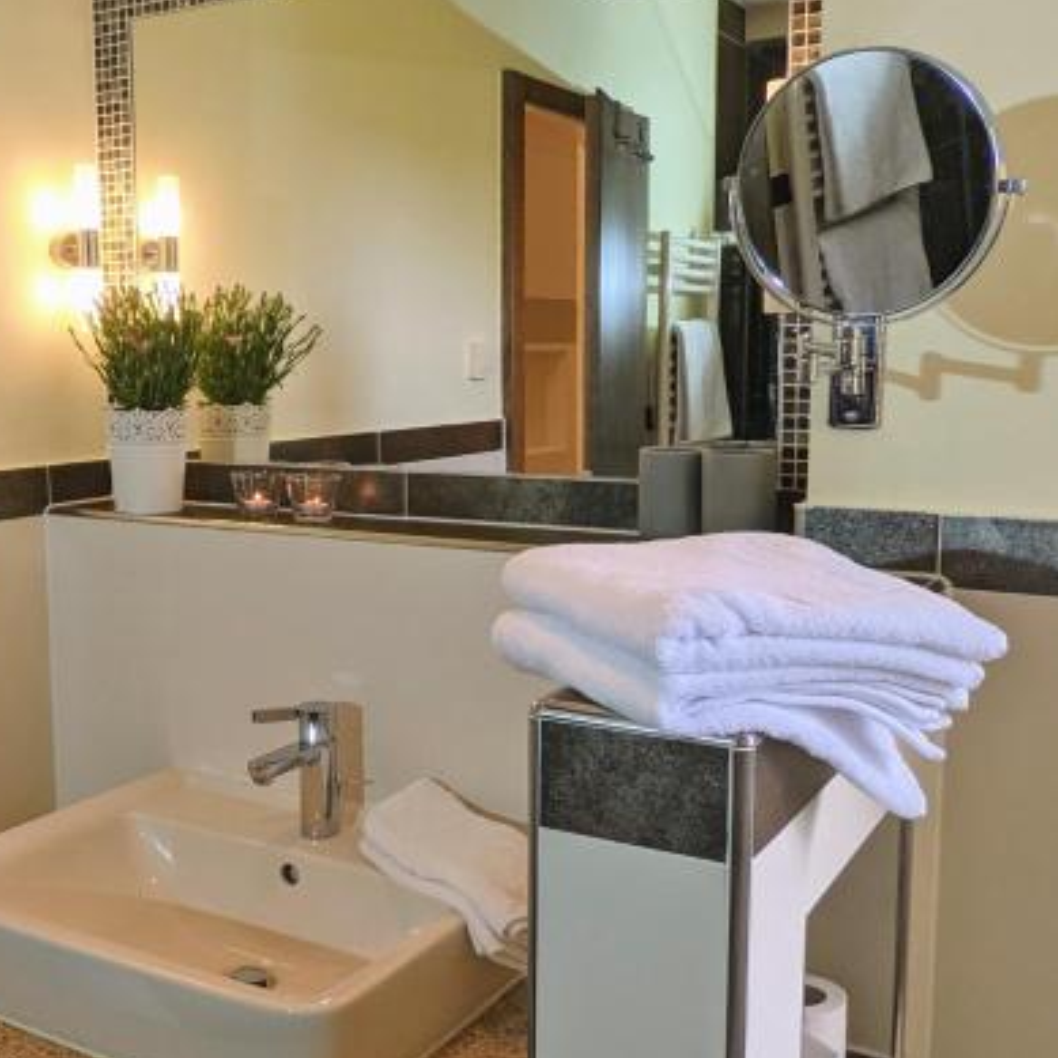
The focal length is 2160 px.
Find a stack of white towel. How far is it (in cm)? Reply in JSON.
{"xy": [752, 648], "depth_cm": 159.9}
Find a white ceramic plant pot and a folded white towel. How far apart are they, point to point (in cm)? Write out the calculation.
White ceramic plant pot: pixel (148, 461), depth ≈ 262.0 cm
Folded white towel: pixel (738, 599), depth ≈ 160.3 cm
Gap in the image plane ≈ 56.7 cm
Depth gap = 262.0 - 160.3 = 101.7 cm
Straight-line distance = √(gap in the image plane² + depth gap²) = √(56.7² + 101.7²) = 116.4 cm
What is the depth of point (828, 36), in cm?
208.1
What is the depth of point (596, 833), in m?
1.629
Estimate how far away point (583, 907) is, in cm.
163.7
